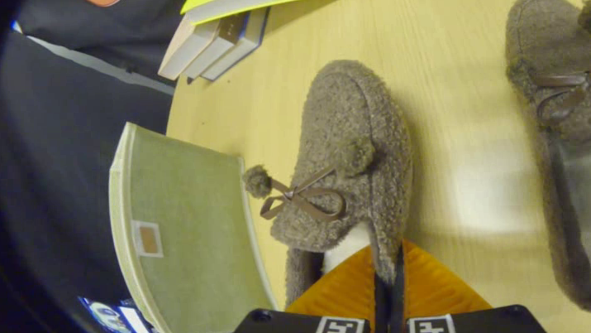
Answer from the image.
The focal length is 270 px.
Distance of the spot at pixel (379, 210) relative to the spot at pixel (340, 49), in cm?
25.1
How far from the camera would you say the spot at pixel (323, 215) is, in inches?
4.6
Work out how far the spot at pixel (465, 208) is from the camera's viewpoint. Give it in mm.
158
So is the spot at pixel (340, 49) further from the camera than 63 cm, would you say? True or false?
false
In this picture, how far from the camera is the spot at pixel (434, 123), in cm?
18.5
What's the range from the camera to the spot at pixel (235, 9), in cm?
32.8
